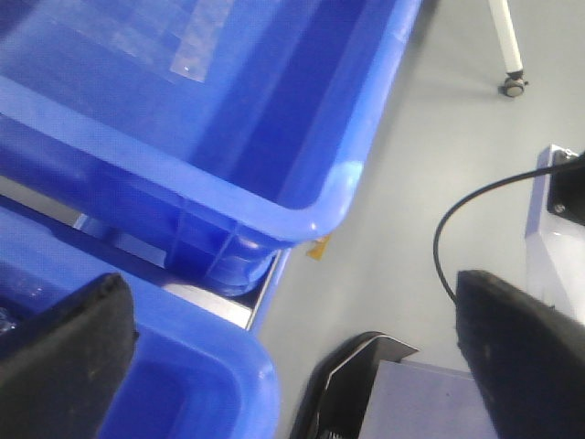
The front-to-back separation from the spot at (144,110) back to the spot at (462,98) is 96.6 cm.
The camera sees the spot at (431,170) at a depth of 122.4 cm.
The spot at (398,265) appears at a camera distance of 110.7 cm.
